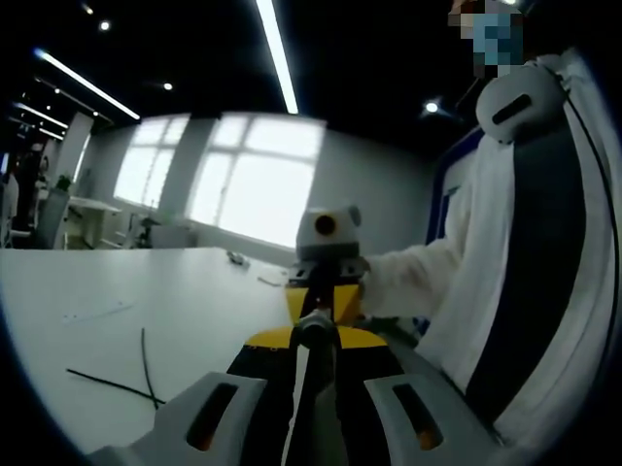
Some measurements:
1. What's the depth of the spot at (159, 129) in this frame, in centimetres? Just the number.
254.2
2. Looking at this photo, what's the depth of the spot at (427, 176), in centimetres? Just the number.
233.3
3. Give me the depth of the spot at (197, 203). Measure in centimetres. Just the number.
251.8
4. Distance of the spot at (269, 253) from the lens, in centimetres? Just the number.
246.0
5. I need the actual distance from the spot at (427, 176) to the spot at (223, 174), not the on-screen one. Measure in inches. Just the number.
107.0
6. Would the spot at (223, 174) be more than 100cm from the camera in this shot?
Yes
